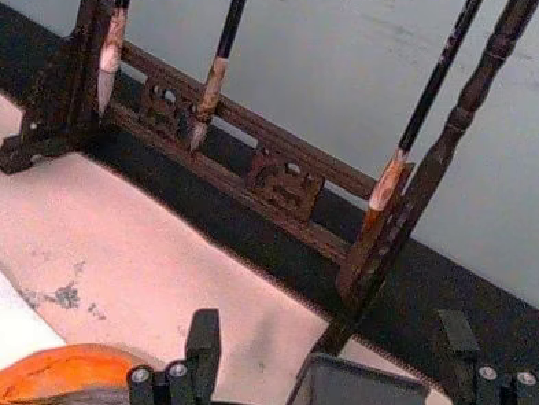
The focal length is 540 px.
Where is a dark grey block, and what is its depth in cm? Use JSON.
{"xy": [362, 389], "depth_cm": 25.1}
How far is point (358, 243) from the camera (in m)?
0.31
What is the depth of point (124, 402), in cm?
23.5
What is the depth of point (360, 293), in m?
0.30
